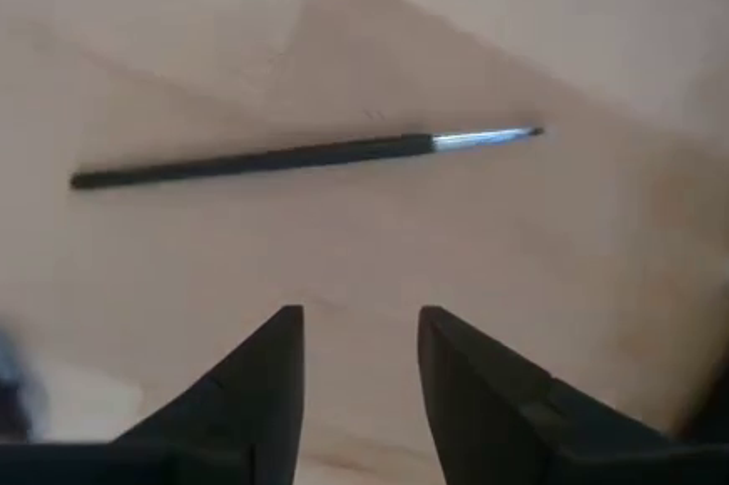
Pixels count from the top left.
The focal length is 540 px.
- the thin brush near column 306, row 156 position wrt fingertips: Left by 1 centimeter, up by 2 centimeters, forward by 6 centimeters
